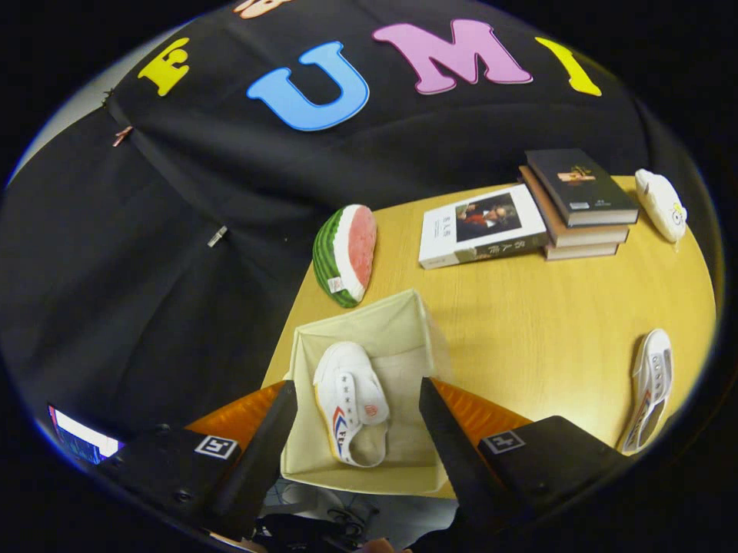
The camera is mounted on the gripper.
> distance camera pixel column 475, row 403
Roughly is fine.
0.10 m
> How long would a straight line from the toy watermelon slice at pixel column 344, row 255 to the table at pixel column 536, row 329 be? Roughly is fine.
0.42 m
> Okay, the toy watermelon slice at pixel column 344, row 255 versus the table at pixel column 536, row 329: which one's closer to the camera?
The table
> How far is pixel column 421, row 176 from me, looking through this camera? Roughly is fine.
0.73 m
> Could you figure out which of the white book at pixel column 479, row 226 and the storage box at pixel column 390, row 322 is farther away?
The white book
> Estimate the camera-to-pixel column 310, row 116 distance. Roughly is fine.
0.59 m
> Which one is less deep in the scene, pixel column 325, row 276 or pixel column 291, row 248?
Pixel column 325, row 276
